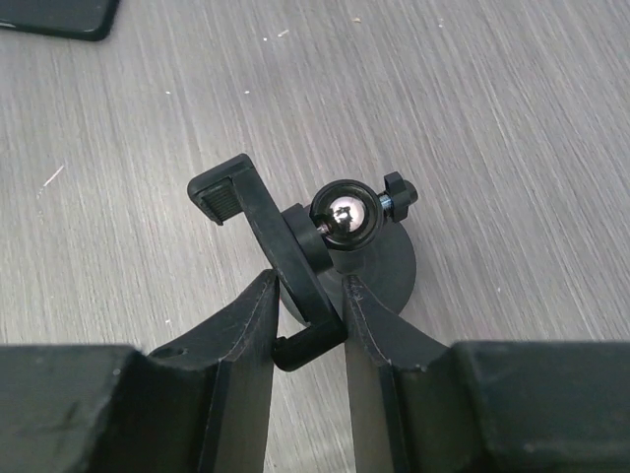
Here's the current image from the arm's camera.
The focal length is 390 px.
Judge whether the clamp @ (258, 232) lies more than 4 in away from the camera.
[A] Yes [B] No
[A]
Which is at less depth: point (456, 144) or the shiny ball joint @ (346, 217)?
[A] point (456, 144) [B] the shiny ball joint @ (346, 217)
[B]
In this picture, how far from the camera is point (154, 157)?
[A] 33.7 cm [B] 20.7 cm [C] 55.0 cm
[A]
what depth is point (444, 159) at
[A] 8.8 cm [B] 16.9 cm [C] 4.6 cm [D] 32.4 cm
[D]
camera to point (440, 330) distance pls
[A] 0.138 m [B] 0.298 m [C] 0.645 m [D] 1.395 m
[B]
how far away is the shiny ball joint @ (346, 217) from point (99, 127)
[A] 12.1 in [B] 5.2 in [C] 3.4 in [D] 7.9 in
[A]
